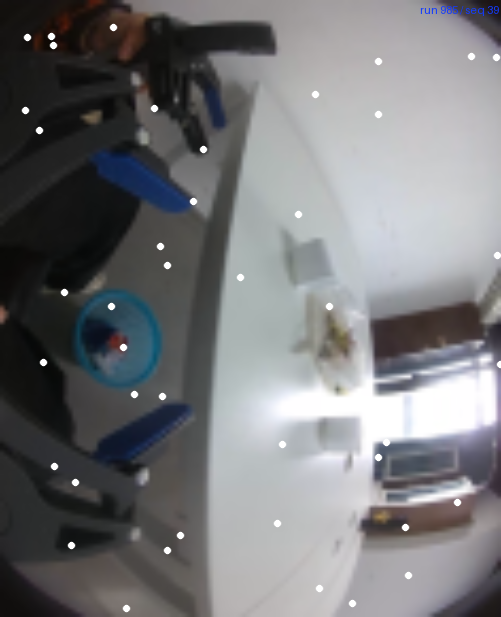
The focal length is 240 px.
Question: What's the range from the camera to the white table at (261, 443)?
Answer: 19.9 centimeters

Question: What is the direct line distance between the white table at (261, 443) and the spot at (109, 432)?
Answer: 76.8 centimeters

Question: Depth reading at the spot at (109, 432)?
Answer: 64.5 centimeters

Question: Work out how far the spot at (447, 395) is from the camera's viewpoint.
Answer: 245.7 centimeters

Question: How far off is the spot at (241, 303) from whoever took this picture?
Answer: 21.7 centimeters

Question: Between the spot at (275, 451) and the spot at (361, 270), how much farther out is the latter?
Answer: 140.9 centimeters

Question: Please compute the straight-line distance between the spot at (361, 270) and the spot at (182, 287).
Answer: 126.1 centimeters

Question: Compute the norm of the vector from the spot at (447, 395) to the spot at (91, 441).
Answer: 395.0 centimeters

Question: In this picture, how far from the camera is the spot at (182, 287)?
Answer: 111.9 centimeters

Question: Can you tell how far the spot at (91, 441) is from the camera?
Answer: 57.6 centimeters

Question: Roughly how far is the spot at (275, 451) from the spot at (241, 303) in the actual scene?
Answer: 16.0 centimeters

